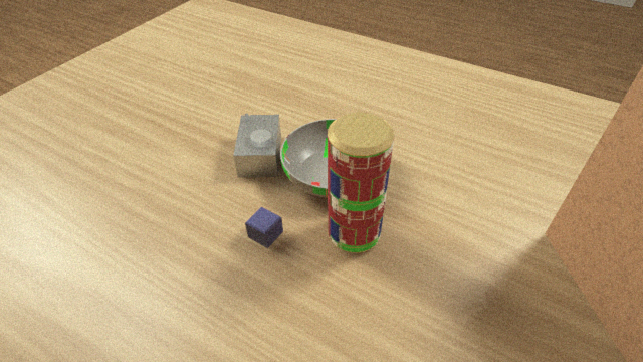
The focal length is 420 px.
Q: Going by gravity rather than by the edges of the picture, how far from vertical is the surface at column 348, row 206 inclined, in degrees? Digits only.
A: 0
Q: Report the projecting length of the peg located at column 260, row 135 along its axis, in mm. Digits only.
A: 8
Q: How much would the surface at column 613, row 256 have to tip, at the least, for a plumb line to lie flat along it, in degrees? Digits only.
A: 0
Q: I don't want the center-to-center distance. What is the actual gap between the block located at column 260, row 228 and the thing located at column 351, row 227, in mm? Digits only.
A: 45
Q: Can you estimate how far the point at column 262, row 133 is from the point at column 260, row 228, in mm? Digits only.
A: 126
